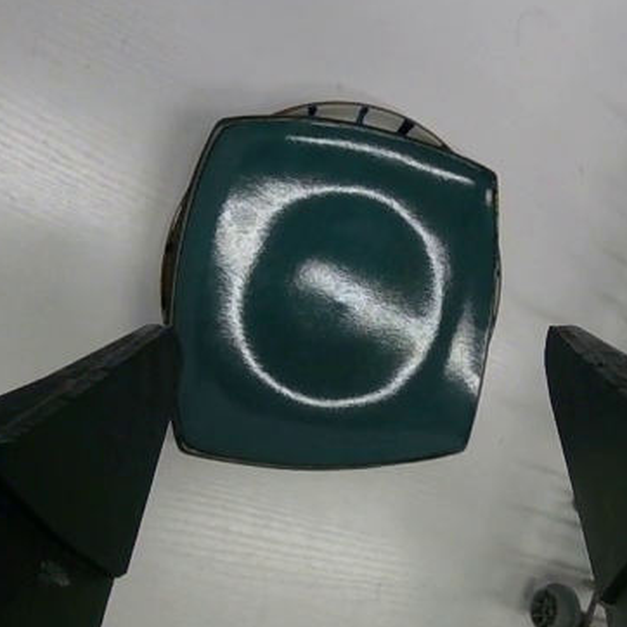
fingertip-to-teal plate at (329, 298) lateral offset (centimeters; use signs: + is right) = -2
the teal plate at (329, 298) ahead of fingertips along the gripper's axis (centimeters) = 13
